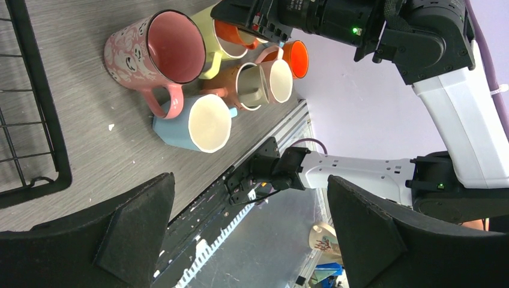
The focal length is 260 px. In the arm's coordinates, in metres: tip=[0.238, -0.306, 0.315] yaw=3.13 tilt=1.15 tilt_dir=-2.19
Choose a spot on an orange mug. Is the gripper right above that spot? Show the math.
Orange mug: at (228, 32)
Where the gripper would land: (70, 156)
Error right in the picture ≈ 0.154 m
Error up in the picture ≈ 0.172 m
Picture right, in the arm's axes = (cos(yaw), sin(yaw)) = (cos(3.13), sin(3.13)) = (-1.000, 0.012)
Picture up, in the arm's axes = (-sin(yaw), cos(yaw)) = (-0.012, -1.000)
Move = error right * picture right + error up * picture up = 0.154 * (-1.000, 0.012) + 0.172 * (-0.012, -1.000) = (-0.156, -0.170) m
New position = tip + move = (0.238, -0.306) + (-0.156, -0.170) = (0.082, -0.476) m
Length of the move = sqrt((-0.156)^2 + (-0.170)^2) = 0.231 m
Lined up (within 0.02 m)? 0.231 >= 0.02, so no
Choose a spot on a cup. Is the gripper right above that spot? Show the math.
Cup: at (223, 51)
Where the gripper would land: (70, 156)
Error right in the picture ≈ 0.158 m
Error up in the picture ≈ 0.150 m
Picture right, in the arm's axes = (cos(yaw), sin(yaw)) = (cos(3.13), sin(3.13)) = (-1.000, 0.012)
Picture up, in the arm's axes = (-sin(yaw), cos(yaw)) = (-0.012, -1.000)
Move = error right * picture right + error up * picture up = 0.158 * (-1.000, 0.012) + 0.150 * (-0.012, -1.000) = (-0.160, -0.148) m
New position = tip + move = (0.238, -0.306) + (-0.160, -0.148) = (0.078, -0.454) m
Length of the move = sqrt((-0.160)^2 + (-0.148)^2) = 0.218 m
Lined up (within 0.02 m)? 0.218 >= 0.02, so no
